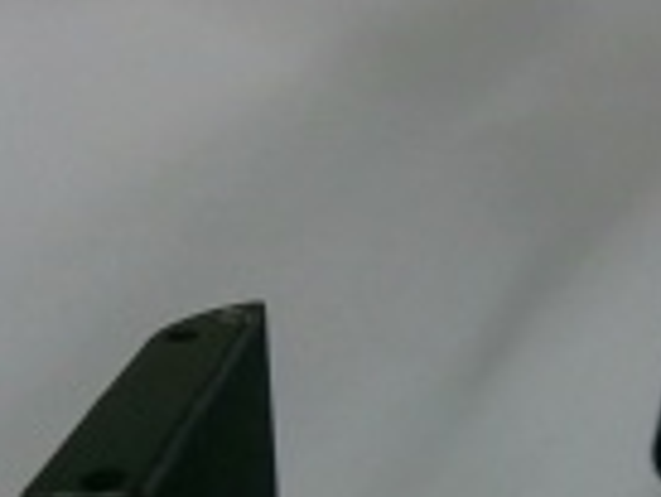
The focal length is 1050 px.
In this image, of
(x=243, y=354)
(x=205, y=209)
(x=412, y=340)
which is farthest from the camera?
(x=205, y=209)

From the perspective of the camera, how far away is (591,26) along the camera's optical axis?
1.044 feet

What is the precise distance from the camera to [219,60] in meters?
0.297

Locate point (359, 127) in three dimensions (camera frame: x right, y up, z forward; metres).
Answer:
(0.009, 0.032, 0.280)

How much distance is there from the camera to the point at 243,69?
0.296 m

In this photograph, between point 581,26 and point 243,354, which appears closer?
point 243,354

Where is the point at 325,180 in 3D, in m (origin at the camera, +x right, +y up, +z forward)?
(0.000, 0.016, 0.264)

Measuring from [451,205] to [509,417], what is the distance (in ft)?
0.214

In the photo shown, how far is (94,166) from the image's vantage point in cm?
26.5

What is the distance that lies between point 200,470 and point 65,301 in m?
0.157

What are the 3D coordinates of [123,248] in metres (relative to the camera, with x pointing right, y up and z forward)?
(-0.046, 0.000, 0.246)

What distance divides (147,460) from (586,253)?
0.190 meters

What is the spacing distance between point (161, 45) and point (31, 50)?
0.034m

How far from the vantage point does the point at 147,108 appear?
0.281 m

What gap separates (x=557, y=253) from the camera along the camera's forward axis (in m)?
0.249

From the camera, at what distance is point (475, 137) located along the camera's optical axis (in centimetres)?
27.9

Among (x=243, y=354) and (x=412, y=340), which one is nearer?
(x=243, y=354)

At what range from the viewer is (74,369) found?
22.1cm

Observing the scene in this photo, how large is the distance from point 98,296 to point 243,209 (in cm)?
4.1

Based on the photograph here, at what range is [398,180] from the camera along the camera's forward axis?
0.870 feet

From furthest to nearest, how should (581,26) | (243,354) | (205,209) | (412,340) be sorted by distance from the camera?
(581,26) → (205,209) → (412,340) → (243,354)

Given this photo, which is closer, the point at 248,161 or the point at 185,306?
the point at 185,306

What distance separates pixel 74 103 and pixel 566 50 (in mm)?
140
